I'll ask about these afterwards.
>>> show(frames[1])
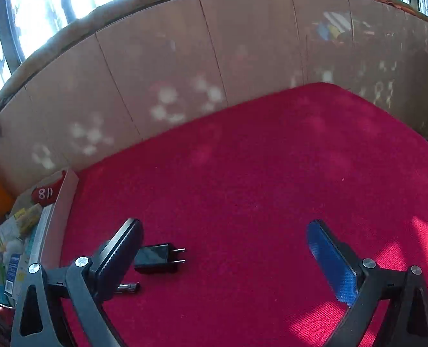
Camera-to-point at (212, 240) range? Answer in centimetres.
20.0cm
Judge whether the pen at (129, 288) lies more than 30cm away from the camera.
no
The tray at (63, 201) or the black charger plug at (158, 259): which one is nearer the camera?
the black charger plug
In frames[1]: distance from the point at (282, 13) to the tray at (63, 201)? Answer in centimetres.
56.4cm
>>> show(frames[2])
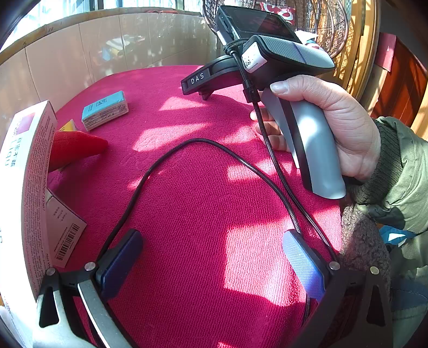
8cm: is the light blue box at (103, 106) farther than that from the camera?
yes
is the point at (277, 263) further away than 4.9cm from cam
yes
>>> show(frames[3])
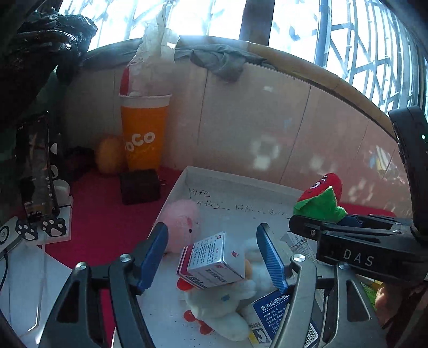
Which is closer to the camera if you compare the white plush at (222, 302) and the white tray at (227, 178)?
the white plush
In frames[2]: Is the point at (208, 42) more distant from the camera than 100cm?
yes
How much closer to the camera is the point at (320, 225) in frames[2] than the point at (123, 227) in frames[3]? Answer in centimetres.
9.4cm
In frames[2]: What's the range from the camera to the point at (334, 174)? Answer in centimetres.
9.4cm
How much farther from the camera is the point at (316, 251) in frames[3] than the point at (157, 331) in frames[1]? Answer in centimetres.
3.7cm
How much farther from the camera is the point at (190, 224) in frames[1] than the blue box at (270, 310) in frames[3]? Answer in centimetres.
11.6cm
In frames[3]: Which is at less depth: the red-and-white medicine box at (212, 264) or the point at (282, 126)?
the red-and-white medicine box at (212, 264)
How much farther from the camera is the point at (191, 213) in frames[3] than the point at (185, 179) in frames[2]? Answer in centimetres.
4.8cm
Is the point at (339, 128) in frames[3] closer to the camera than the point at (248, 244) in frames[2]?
no
